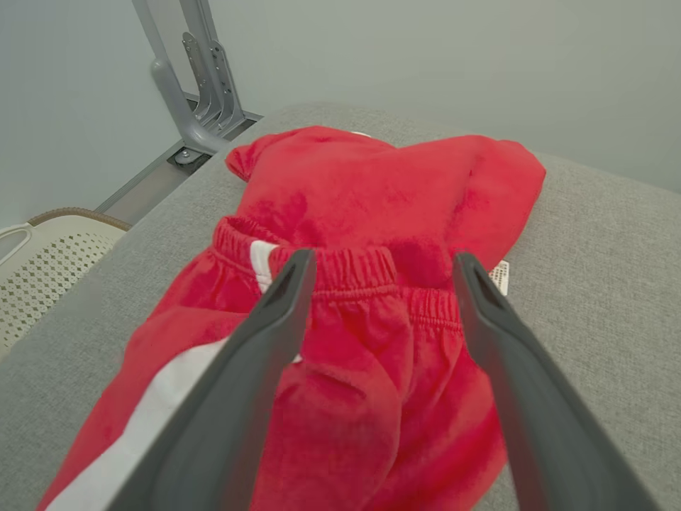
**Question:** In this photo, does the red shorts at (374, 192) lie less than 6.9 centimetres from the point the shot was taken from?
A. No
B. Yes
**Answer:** A

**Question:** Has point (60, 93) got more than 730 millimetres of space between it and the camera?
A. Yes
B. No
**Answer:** B

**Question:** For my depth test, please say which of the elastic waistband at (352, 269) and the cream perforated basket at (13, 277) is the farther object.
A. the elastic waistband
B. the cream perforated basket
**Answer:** B

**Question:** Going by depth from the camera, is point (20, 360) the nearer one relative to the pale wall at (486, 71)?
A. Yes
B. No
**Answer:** A

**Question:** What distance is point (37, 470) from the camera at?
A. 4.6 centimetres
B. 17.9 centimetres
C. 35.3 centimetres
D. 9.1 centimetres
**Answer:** B

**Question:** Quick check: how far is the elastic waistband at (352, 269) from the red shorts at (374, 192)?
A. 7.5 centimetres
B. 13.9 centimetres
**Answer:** A

